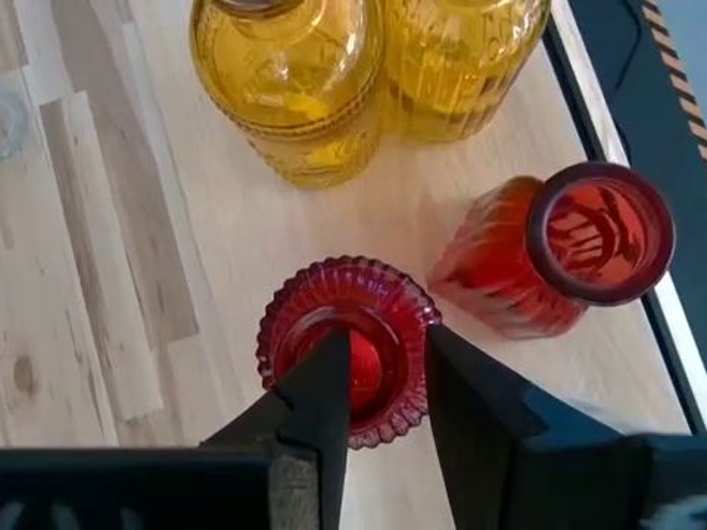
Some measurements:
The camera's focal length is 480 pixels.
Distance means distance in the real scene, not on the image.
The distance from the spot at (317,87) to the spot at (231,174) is 107 mm.
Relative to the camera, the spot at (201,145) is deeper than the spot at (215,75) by 92 mm.
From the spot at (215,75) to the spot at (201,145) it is 98 mm.
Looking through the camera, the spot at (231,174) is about 242 mm away.
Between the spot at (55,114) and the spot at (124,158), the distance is 76 mm.
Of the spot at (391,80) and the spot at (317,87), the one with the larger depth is the spot at (391,80).
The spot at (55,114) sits 405 mm from the camera.
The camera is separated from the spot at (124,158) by 399 mm.
